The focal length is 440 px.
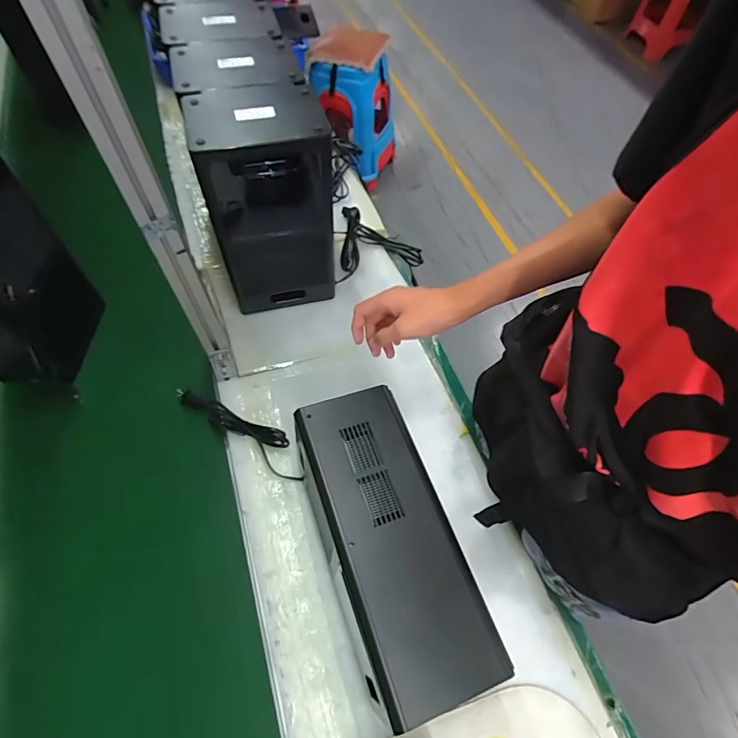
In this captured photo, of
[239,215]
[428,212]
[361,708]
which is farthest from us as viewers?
[428,212]

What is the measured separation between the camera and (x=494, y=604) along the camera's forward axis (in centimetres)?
65.1

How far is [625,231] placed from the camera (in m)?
0.301

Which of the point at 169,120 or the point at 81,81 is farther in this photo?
the point at 169,120

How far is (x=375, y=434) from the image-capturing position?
0.558 metres

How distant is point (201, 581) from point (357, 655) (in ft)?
2.308

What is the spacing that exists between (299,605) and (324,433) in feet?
0.884

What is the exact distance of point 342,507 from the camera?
51.1 centimetres

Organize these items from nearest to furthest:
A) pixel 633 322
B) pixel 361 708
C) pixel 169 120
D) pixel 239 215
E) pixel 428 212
pixel 633 322 < pixel 361 708 < pixel 239 215 < pixel 169 120 < pixel 428 212

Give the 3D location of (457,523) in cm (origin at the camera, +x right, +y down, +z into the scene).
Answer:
(14.5, 25.1, 71.6)

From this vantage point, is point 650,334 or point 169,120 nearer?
point 650,334

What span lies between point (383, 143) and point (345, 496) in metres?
2.040

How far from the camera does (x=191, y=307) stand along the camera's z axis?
0.719 m

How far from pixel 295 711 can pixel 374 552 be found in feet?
0.885

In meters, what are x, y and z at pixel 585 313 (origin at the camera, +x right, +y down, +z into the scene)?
(0.166, -0.042, 0.338)

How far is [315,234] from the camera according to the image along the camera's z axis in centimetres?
76.7

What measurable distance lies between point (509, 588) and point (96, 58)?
2.642ft

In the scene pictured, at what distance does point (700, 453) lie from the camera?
0.272m

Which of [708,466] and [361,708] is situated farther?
[361,708]

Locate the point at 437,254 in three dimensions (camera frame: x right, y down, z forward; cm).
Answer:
(32.7, -54.9, 210.0)

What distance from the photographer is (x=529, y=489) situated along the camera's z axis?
0.449 meters

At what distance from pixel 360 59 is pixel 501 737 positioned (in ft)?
7.975

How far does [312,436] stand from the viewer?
0.550 metres
